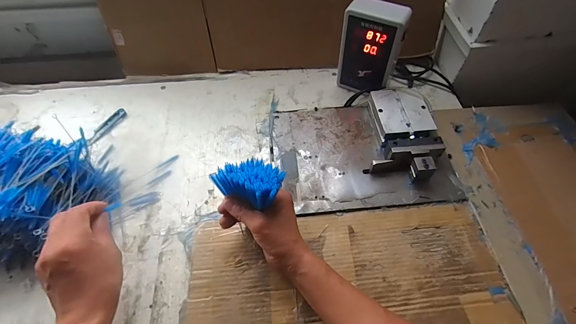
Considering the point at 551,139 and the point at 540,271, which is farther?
the point at 551,139

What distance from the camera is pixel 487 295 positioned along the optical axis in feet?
1.38

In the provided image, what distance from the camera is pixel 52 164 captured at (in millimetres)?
456

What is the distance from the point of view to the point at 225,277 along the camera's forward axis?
0.45 metres

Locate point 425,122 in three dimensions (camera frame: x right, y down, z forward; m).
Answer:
(0.251, -0.072, 0.536)

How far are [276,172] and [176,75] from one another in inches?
18.39

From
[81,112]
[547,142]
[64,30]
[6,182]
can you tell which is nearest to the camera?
[6,182]

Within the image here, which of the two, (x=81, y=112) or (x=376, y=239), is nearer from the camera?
(x=376, y=239)

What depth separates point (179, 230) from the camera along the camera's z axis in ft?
1.60

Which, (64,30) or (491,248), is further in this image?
(64,30)

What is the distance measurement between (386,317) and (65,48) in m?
0.93

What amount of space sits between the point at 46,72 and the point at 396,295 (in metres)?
1.02

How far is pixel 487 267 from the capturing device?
440 millimetres

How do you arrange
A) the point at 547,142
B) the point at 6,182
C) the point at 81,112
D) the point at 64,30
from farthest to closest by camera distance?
the point at 64,30
the point at 81,112
the point at 547,142
the point at 6,182

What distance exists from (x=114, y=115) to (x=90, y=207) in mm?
325

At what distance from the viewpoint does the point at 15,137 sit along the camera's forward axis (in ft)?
1.49

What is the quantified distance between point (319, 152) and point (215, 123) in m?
0.23

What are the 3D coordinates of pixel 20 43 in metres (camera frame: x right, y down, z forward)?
(-0.652, -0.291, 0.740)

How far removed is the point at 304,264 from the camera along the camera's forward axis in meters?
0.38

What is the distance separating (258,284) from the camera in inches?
17.19

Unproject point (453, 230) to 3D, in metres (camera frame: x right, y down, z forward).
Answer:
(0.265, 0.109, 0.472)

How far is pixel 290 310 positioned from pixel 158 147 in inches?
15.16

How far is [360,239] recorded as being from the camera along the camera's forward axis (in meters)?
0.47
